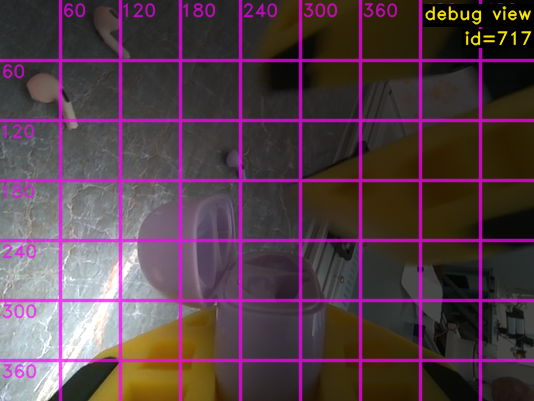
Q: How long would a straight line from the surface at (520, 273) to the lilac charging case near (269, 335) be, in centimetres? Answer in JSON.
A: {"estimate_cm": 352.3}
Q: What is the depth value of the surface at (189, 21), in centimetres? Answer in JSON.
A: {"estimate_cm": 27.2}
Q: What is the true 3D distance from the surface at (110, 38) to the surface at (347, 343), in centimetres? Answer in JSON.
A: {"estimate_cm": 23.2}
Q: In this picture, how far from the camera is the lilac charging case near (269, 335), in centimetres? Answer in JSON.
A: {"estimate_cm": 5.2}
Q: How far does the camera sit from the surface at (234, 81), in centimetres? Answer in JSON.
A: {"estimate_cm": 31.6}
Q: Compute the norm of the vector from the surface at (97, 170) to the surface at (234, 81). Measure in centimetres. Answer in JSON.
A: {"estimate_cm": 16.3}
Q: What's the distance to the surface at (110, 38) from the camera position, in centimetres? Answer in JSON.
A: {"estimate_cm": 21.4}
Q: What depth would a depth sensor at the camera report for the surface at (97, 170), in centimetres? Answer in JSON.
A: {"estimate_cm": 21.1}
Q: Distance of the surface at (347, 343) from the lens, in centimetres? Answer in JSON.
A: {"estimate_cm": 6.6}
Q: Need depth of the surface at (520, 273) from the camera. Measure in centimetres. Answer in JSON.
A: {"estimate_cm": 275.6}
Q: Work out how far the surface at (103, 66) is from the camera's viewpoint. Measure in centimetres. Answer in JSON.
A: {"estimate_cm": 21.5}
